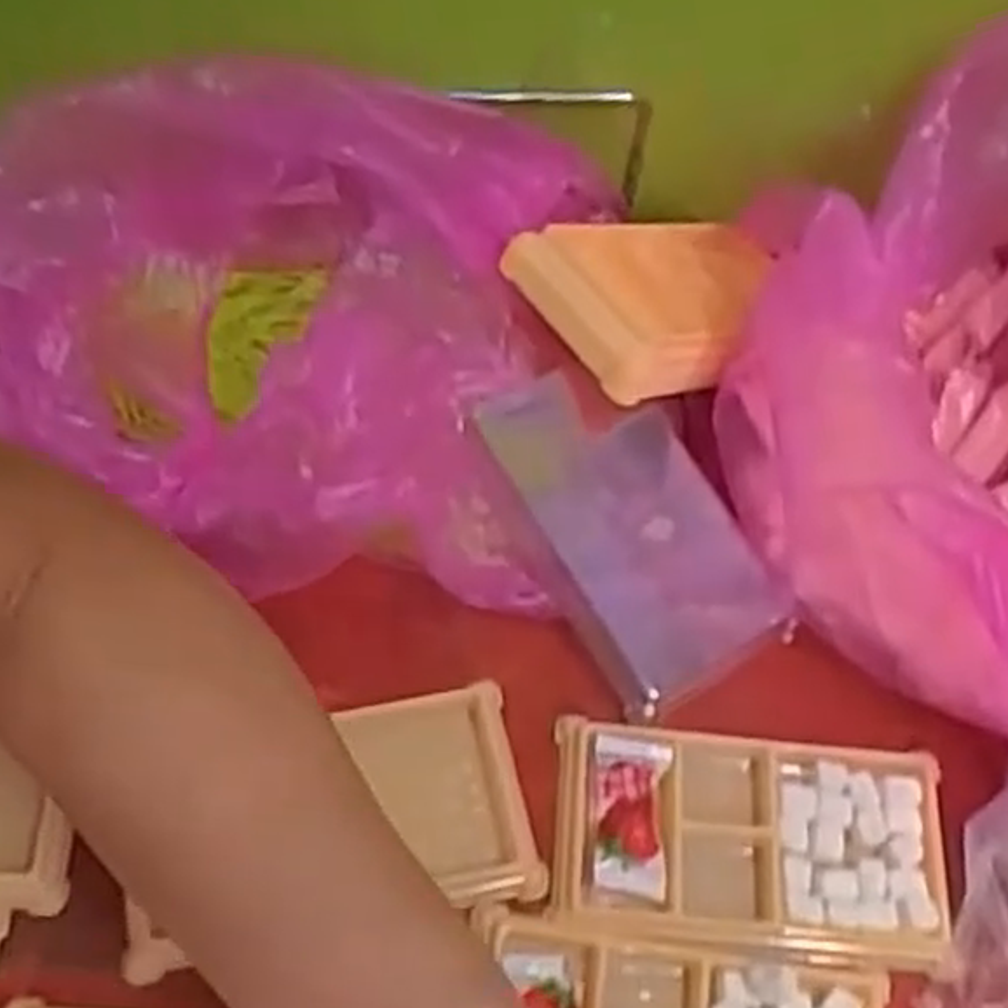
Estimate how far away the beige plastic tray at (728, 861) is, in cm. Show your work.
Edge pixels: (554, 825), (946, 866)
Real size ≈ 13.7 cm
Size in pixels = √((946 - 554)² + (866 - 825)²) = 394 px
Focal length ≈ 1260 px
Distance from the camera = focal length · real size / size in pixels = 1260 · 13.7 / 394 = 43.8 cm
